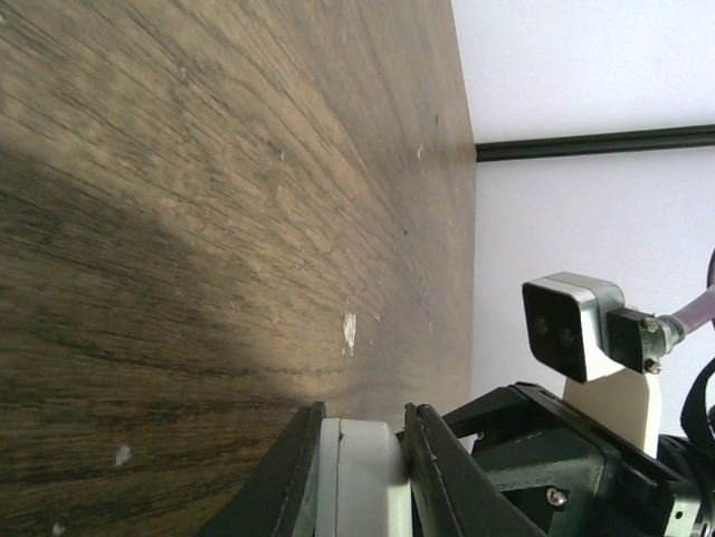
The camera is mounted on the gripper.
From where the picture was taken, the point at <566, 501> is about 16 cm away.
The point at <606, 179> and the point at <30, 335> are 94 cm apart.
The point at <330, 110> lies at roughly 17 cm from the camera.
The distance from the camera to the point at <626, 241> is 79 cm.
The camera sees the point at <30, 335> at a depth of 6 cm.
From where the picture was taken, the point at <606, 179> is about 83 cm away.
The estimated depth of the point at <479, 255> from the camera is 85 cm.
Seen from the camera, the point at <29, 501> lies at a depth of 6 cm.
